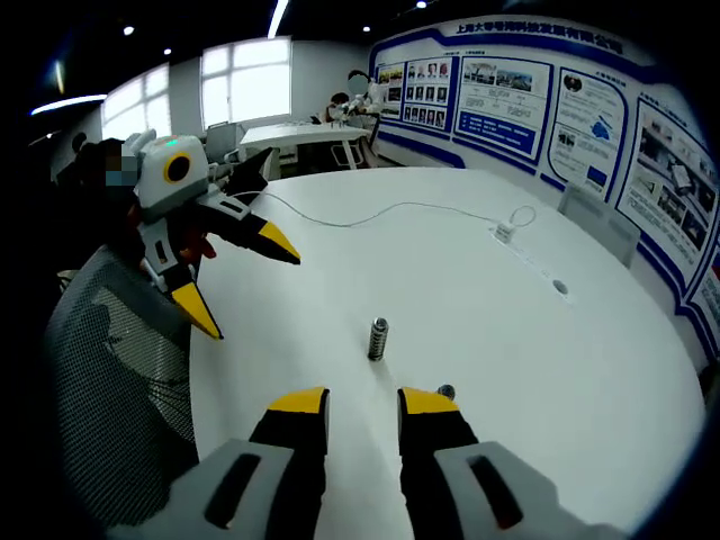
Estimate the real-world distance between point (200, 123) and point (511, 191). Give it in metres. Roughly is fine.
about 4.47 metres
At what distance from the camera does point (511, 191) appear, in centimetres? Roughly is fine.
about 78 centimetres
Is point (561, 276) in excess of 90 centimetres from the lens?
no
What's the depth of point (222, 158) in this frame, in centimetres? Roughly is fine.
about 199 centimetres
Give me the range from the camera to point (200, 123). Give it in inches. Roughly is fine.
about 104 inches
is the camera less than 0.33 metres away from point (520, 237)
no
